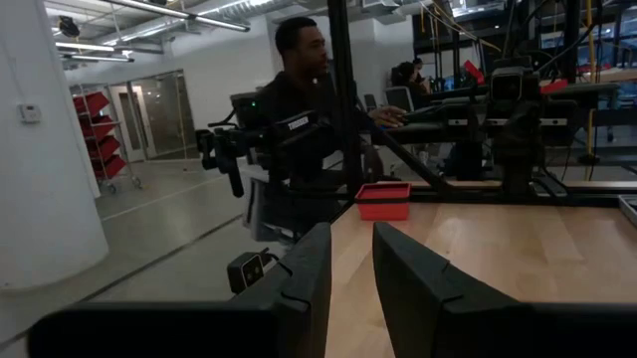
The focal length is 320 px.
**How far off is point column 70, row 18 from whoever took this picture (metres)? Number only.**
4.437

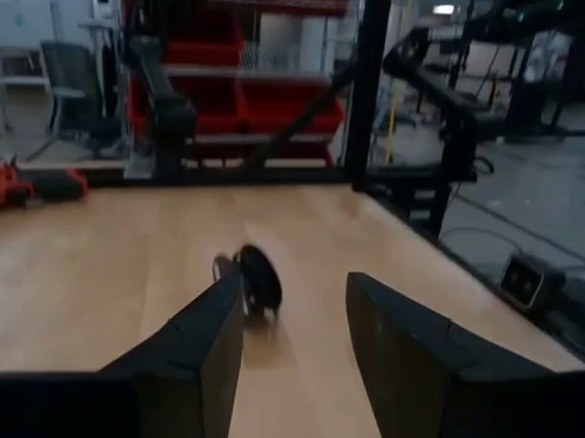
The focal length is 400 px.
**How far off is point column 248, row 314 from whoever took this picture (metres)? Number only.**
0.378

